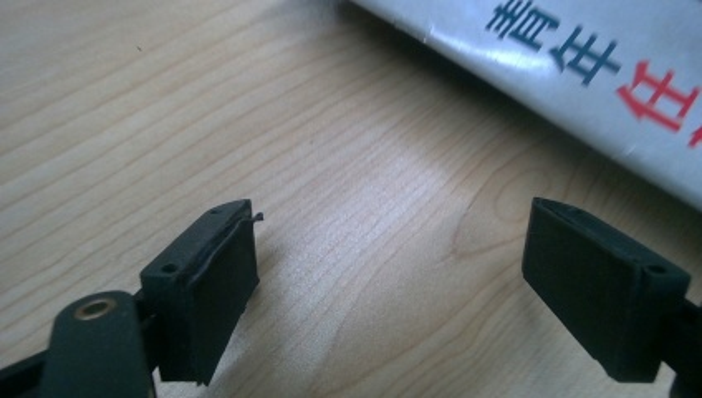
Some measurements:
**Question:** Would the spot at pixel (115, 261) be more than 19 cm from the camera in this shot? Format: JSON
**Answer:** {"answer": false}

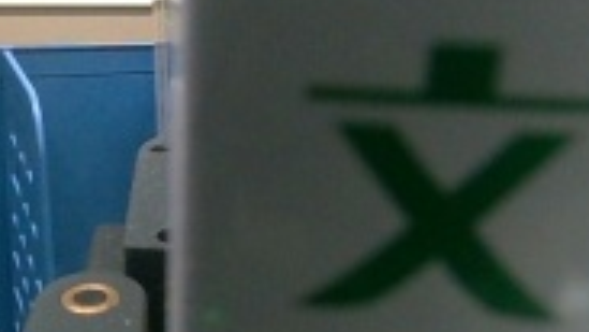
**Question:** Would the spot at pixel (75, 27) be more than 300 cm from the camera in this shot? Format: JSON
**Answer:** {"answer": false}

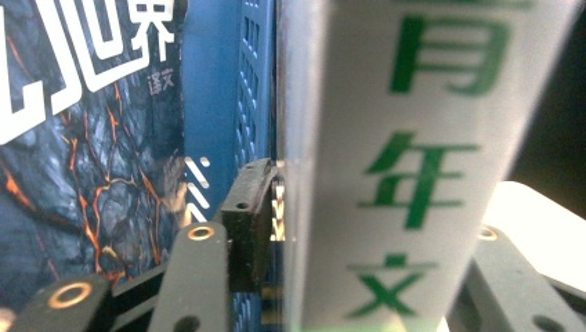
**Question:** Would the spot at pixel (214, 176) be more than 50 cm from the camera in this shot? Format: JSON
**Answer:** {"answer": false}

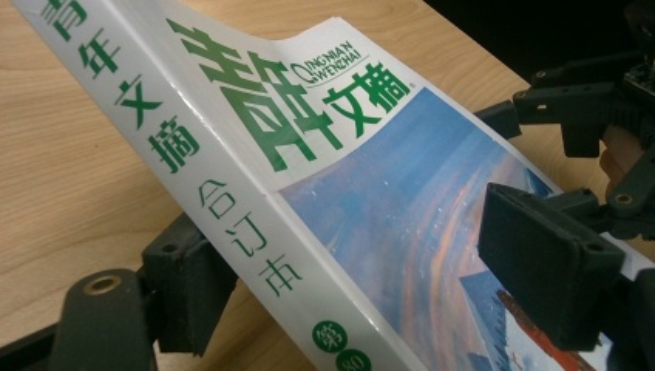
**Question:** Would the spot at pixel (144, 65) be more than 5 cm from the camera in this shot? Format: JSON
**Answer:** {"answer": true}

